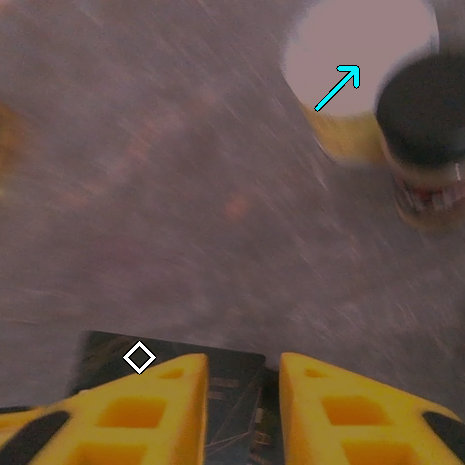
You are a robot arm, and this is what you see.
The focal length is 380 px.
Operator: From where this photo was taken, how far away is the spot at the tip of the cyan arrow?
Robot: 189 millimetres
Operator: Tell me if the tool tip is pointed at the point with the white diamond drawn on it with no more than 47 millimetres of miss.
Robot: no
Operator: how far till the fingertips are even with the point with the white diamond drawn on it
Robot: 52 millimetres
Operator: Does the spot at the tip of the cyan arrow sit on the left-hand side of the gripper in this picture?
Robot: no
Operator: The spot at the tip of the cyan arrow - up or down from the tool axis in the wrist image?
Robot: up
